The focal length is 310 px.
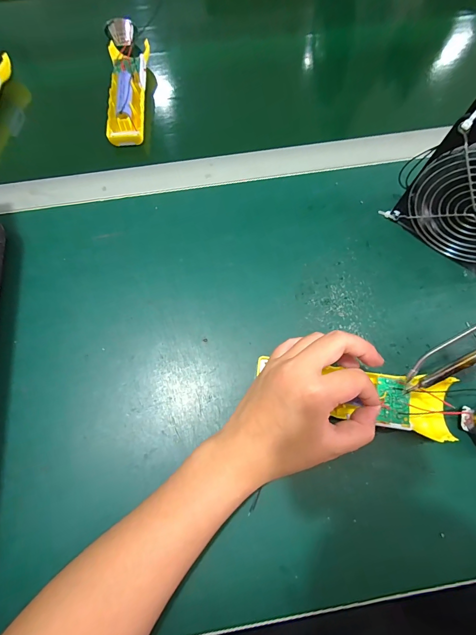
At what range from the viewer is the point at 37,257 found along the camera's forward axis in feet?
1.060

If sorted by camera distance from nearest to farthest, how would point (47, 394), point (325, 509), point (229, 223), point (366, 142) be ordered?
point (325, 509)
point (47, 394)
point (229, 223)
point (366, 142)

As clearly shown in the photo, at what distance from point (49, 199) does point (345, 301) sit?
34.5 centimetres

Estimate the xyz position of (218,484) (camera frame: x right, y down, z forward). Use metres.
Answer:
(-0.013, 0.114, 0.209)

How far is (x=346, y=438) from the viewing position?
0.719ft

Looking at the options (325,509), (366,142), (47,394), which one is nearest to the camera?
(325,509)

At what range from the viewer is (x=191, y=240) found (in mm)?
330

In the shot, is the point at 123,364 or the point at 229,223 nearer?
the point at 123,364

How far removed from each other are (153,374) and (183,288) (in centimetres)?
9.1

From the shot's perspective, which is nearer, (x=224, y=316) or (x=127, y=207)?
(x=224, y=316)

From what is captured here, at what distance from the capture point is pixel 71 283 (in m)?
0.317

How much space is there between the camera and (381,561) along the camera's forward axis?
23.8 cm

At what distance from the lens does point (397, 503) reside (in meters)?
0.251

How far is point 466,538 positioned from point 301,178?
0.369 meters

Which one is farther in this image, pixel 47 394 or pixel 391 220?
pixel 391 220

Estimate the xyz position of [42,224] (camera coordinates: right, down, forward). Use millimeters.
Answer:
(-213, -102, 335)

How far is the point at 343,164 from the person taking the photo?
1.193 feet

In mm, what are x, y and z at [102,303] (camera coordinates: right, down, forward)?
(-138, -15, 313)

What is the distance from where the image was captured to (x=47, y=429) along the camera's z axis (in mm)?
276

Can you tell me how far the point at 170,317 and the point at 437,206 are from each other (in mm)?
277

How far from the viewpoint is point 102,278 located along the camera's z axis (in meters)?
0.321

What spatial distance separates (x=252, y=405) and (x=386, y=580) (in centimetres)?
17.1

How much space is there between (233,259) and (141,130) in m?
0.211
